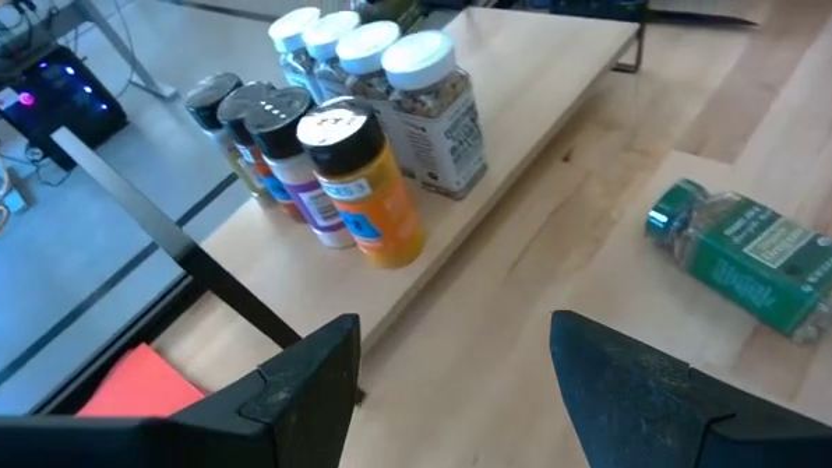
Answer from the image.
Question: The distance from the gripper fingertips to the green-lidded jar @ <776, 266> is what?
Answer: Approx. 22.8 cm

Question: What's the left-right separation from the fingertips to the black lid @ <339, 130>?
Answer: 4.7 cm to the left

Question: How much approach distance remains between the fingertips and the white-lidded spice jar @ <432, 98>?
Answer: Approx. 19.5 cm

Question: How much farther forward along the approach axis is the round green lid @ <687, 193> than the fingertips?
Answer: Approx. 18.8 cm

